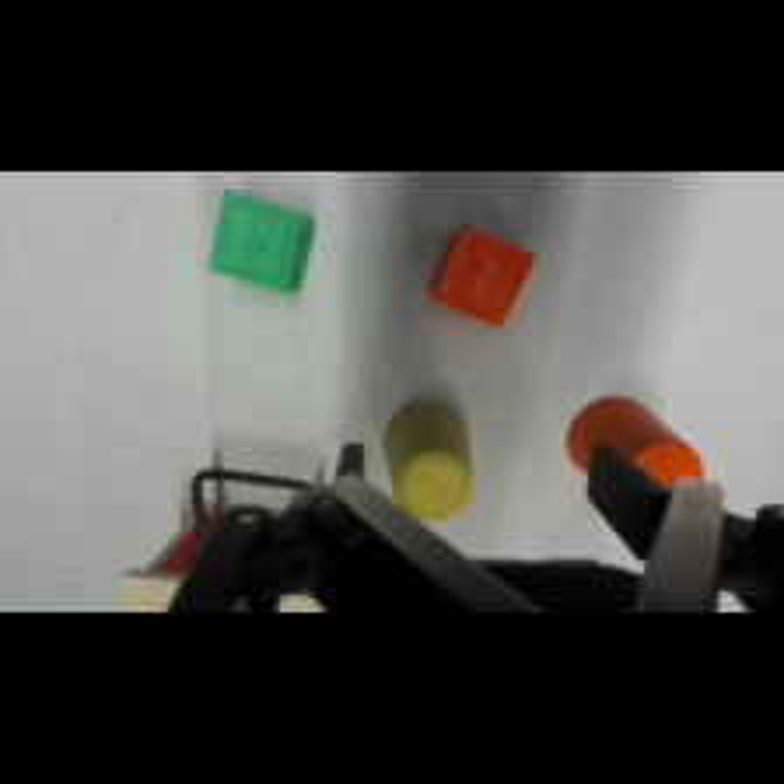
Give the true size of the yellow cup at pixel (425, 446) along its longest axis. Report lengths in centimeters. 9.1 cm
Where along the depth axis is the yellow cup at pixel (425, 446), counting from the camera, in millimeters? 307 mm
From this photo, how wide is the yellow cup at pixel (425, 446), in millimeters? 56 mm
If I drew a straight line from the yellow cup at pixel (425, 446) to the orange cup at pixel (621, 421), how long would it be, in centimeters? 16.2 cm
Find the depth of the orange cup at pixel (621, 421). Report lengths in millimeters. 336 mm
